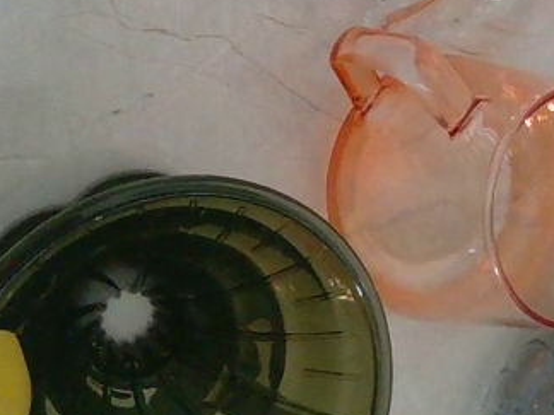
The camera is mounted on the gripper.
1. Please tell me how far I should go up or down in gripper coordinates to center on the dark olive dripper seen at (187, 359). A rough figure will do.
The gripper should go 9 cm down.
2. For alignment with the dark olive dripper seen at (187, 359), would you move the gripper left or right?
Pretty sure it's left.
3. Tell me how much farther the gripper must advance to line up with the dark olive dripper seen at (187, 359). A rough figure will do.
The dark olive dripper seen at (187, 359): 9 cm.
